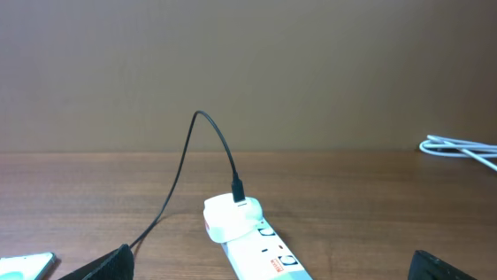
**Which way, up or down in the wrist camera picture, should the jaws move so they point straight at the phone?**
Down.

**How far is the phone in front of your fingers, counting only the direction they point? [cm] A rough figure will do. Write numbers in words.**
Seventeen centimetres.

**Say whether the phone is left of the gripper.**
Yes.

